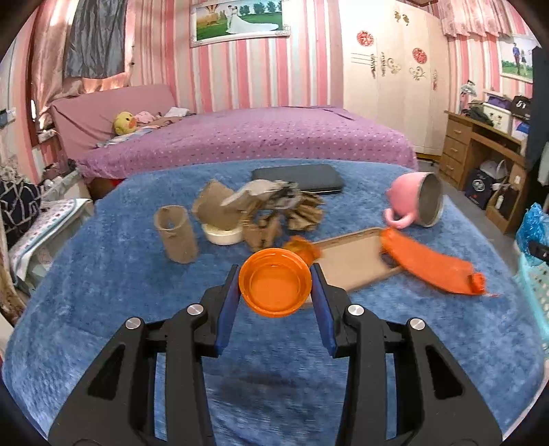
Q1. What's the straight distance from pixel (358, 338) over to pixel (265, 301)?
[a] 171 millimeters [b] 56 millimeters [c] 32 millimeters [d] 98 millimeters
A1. [b]

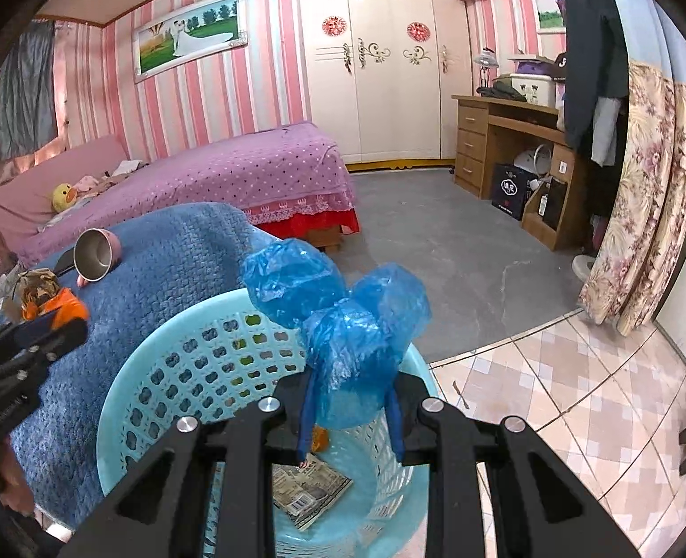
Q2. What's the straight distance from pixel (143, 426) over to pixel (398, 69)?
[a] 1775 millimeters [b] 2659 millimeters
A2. [b]

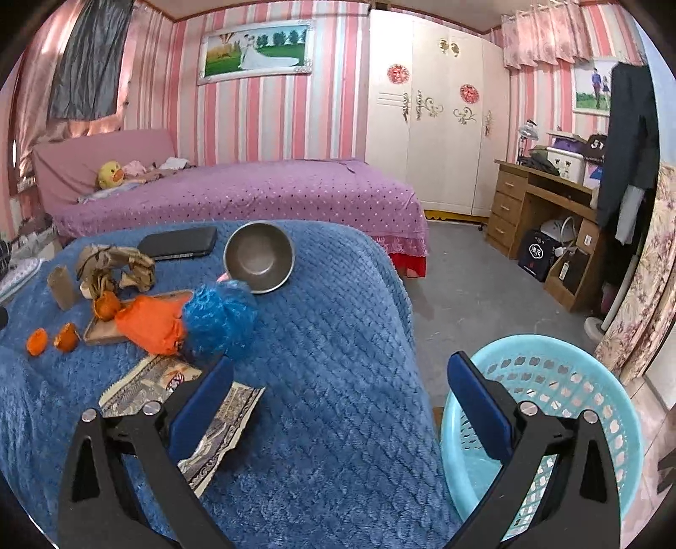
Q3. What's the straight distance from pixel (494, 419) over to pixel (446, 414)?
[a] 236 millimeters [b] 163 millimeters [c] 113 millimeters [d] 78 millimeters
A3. [c]

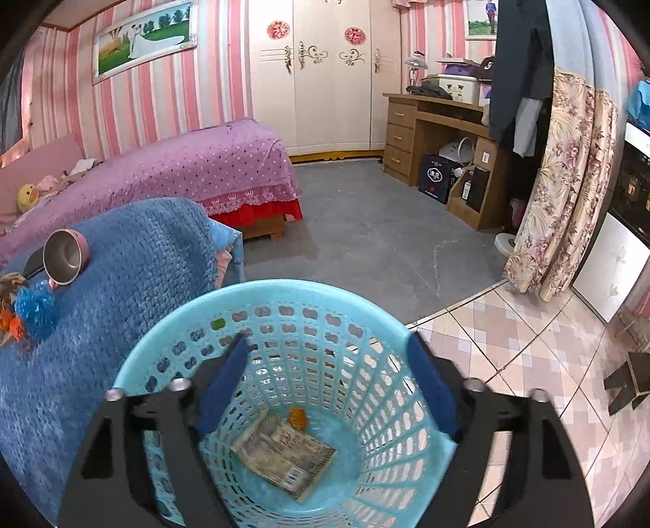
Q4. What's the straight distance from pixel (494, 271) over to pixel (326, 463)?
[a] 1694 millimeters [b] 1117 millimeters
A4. [b]

